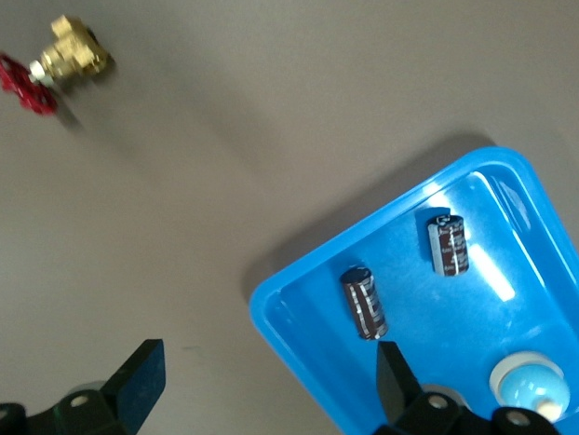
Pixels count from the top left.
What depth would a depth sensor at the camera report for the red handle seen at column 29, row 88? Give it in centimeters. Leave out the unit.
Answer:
28.2
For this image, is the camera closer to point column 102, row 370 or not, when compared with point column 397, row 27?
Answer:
nope
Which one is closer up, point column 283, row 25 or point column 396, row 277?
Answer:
point column 283, row 25
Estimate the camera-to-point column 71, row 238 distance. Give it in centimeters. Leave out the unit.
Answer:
35.1
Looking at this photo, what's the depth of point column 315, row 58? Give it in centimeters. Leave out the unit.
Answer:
28.9
